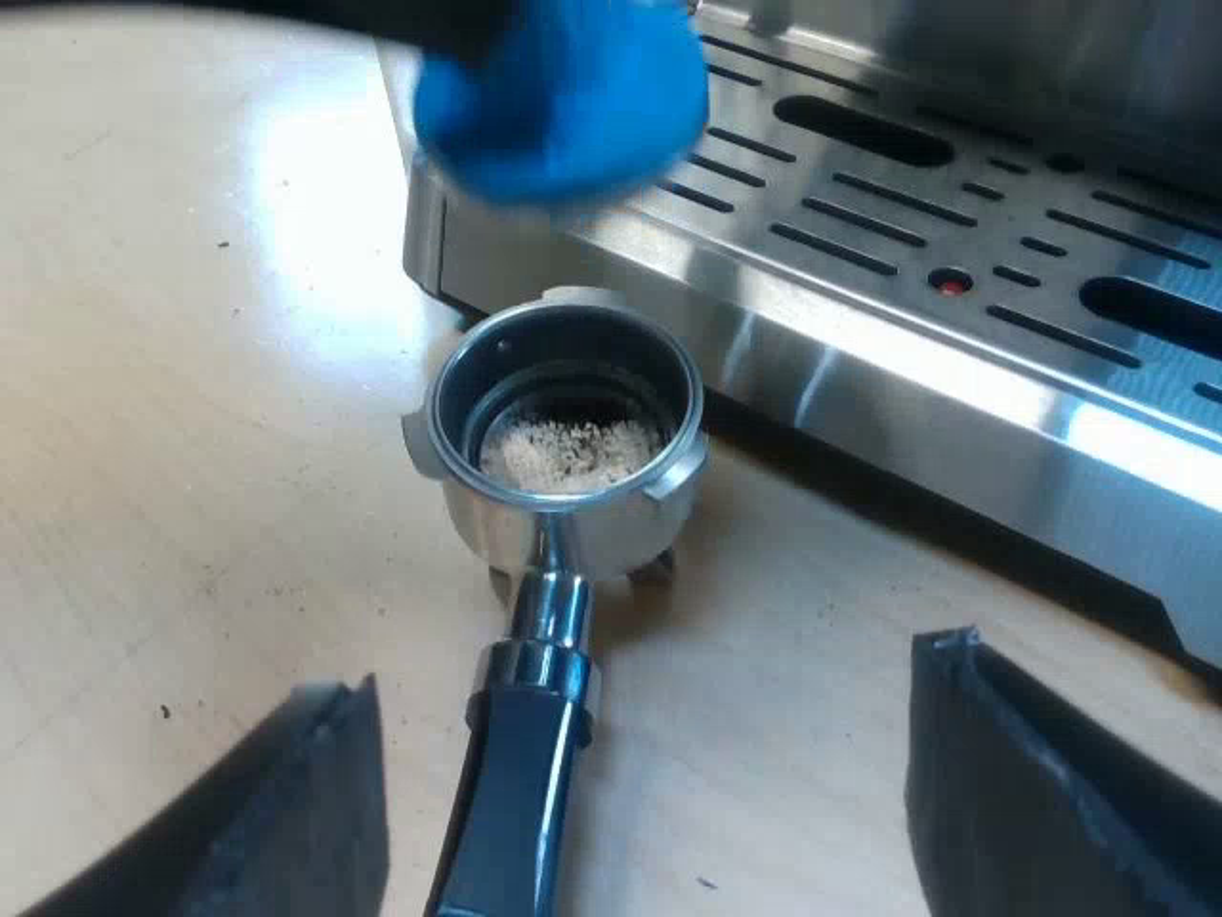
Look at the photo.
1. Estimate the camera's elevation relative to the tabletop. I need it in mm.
228 millimeters
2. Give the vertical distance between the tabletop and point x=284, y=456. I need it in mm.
0 millimeters
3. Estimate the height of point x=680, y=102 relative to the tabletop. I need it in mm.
136 millimeters
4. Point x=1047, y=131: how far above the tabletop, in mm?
56 millimeters
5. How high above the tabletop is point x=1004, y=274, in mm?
54 millimeters
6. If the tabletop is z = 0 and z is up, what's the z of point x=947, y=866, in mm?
121 millimeters
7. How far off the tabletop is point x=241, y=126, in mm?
0 millimeters
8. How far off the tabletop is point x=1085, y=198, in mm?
56 millimeters
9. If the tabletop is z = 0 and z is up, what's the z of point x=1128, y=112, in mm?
62 millimeters
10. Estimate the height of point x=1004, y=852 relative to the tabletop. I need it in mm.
136 millimeters
